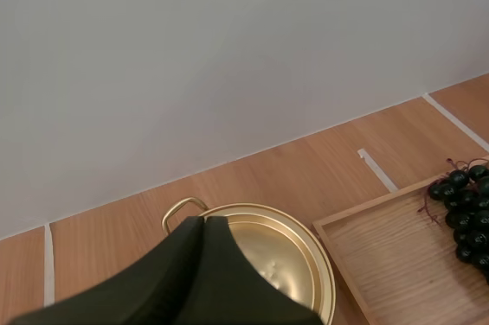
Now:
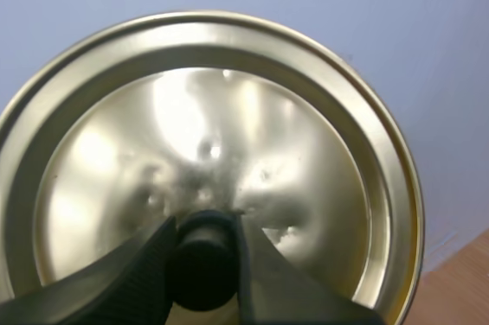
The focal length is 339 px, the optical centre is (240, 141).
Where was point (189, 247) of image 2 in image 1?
moved
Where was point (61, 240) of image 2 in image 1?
out of view
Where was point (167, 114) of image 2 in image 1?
out of view
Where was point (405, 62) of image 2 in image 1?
out of view
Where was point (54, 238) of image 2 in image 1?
out of view
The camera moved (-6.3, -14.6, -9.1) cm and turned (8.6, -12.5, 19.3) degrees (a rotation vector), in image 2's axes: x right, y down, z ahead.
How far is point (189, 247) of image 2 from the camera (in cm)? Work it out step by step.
Match in image 1: it moved, so can't triangulate
Estimated depth ≈ 10.7 cm
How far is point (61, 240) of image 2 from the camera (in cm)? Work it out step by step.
Match in image 1: out of view, so can't triangulate
Estimated depth ≈ 15.5 cm
